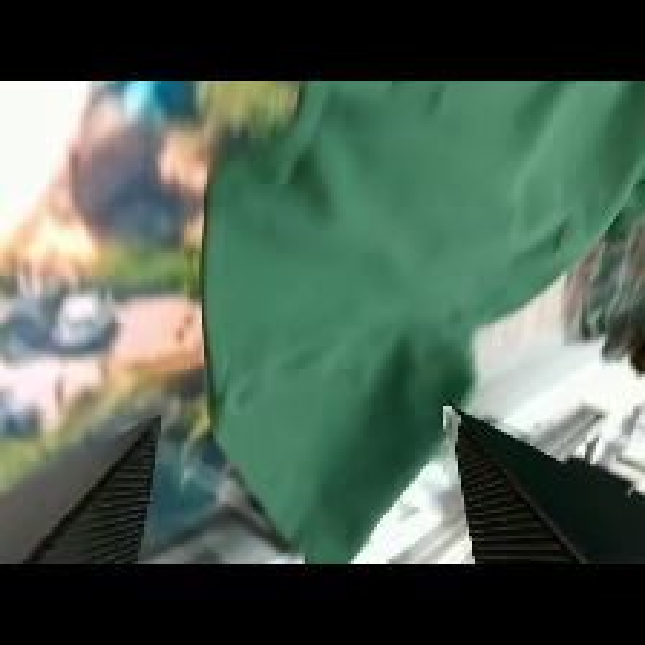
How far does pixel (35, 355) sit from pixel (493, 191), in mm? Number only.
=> 304
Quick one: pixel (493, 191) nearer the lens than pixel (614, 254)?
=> yes
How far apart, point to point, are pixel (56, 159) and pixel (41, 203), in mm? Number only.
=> 13
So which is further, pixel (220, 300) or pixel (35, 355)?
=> pixel (220, 300)
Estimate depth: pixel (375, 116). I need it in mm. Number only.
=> 311
